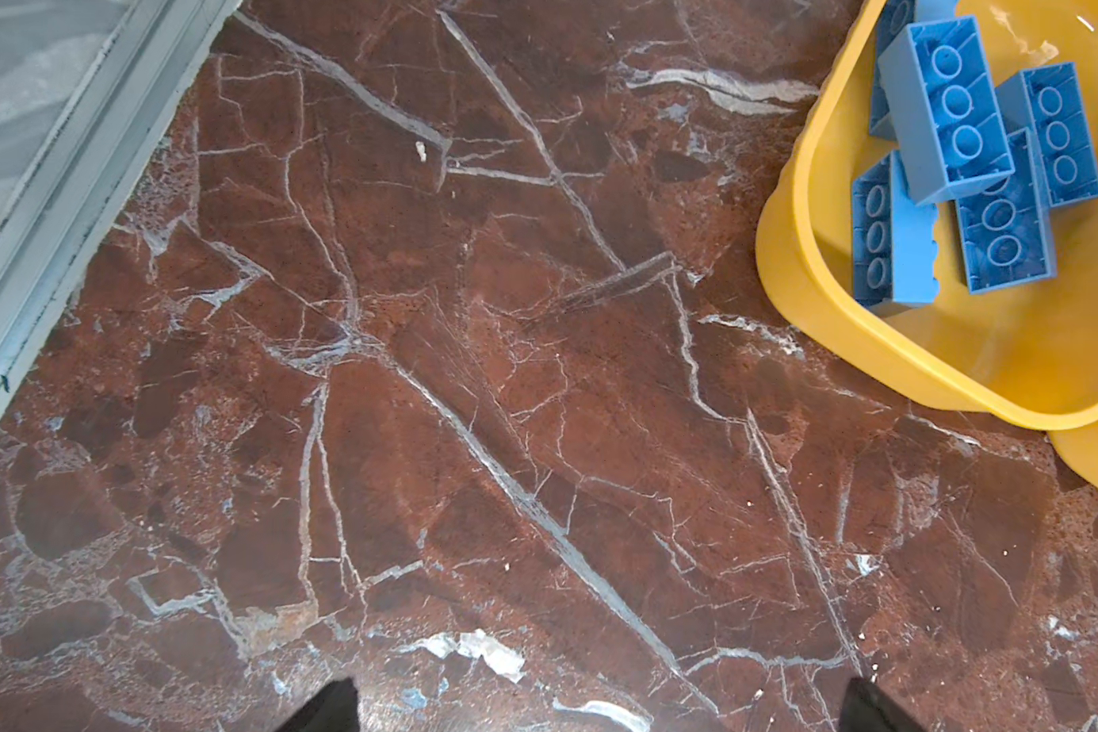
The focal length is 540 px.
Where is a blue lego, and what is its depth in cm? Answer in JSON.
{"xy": [936, 78], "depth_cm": 21.8}
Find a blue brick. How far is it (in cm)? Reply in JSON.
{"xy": [894, 247], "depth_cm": 23.5}
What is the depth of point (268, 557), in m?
0.229
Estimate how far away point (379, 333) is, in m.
0.239
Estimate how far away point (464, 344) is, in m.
0.244
